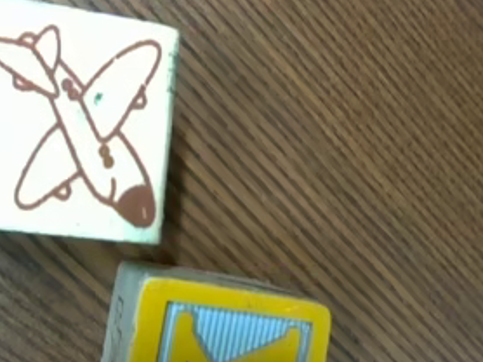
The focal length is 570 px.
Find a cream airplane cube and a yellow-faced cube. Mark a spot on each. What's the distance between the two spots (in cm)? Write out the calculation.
Cream airplane cube: pixel (61, 70), depth ≈ 7.4 cm
Yellow-faced cube: pixel (216, 340), depth ≈ 8.1 cm
Offset in the image plane ≈ 4.2 cm
Depth offset = 8.1 - 7.4 = 0.7 cm
Total distance = √(offset in the image plane² + depth offset²) = √(4.2² + 0.7²) = 4.3 cm
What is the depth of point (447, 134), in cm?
12.4
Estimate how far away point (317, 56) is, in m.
0.116
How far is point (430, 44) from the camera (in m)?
0.122
